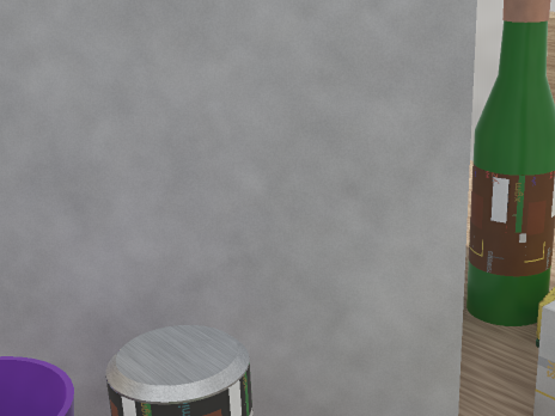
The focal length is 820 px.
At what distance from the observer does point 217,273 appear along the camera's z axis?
418mm

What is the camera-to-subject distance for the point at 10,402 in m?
0.378

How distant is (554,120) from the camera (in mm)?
551

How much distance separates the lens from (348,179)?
388 millimetres

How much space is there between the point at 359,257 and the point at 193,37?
0.130 metres

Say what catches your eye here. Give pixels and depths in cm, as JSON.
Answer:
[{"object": "bottle", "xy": [516, 173], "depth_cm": 55.1}]

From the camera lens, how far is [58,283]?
0.438 m

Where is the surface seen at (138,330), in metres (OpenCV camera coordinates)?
(-0.074, 0.065, 0.438)

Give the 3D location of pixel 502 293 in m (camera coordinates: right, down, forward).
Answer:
(0.162, 0.061, 0.583)

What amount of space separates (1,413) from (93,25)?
18.3 cm

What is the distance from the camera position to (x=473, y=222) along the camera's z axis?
59.0 centimetres

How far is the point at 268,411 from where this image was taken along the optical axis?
0.441 metres

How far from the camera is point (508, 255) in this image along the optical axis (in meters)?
0.572
